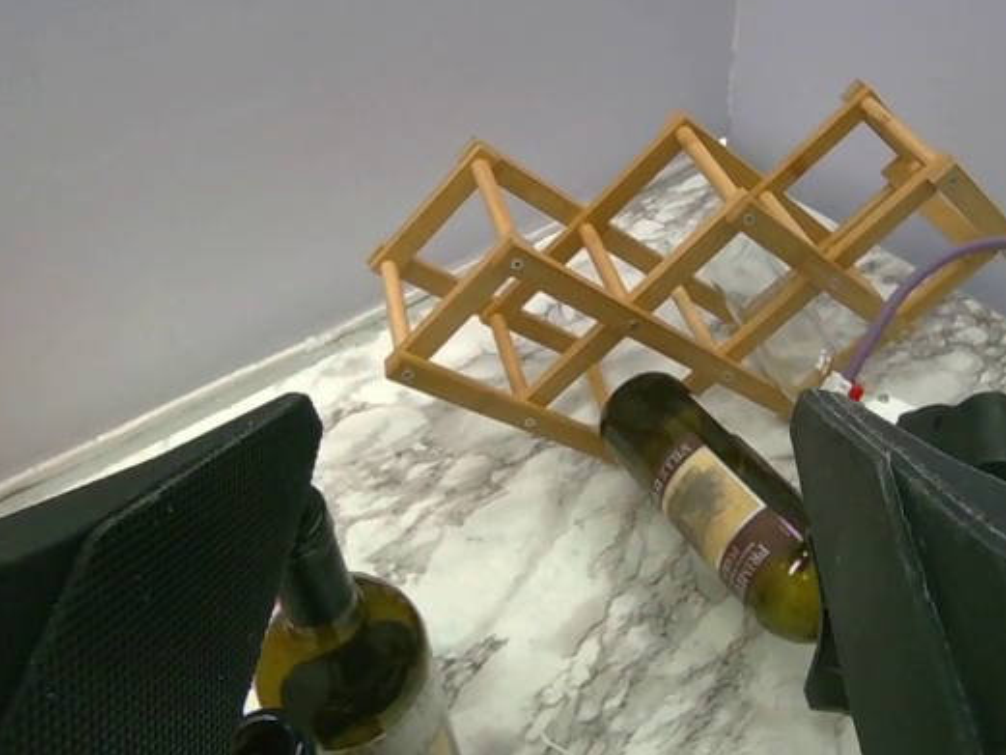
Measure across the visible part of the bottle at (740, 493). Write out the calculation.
Physical span ≈ 7.1 cm
Edge pixels: (686, 540), (771, 467)
Span in pixels = √((771 - 686)² + (540 - 467)²) = 112 px
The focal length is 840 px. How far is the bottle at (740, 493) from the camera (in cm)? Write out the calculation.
Distance from the camera = focal length × physical span / span in pixels = 840 × 7.1 / 112 = 53.2 cm
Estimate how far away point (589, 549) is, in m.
0.613
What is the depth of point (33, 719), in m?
0.073
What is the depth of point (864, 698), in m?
0.116
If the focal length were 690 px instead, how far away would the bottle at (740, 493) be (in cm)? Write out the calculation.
Distance from the camera = focal length × physical span / span in pixels = 690 × 7.1 / 112 = 43.7 cm
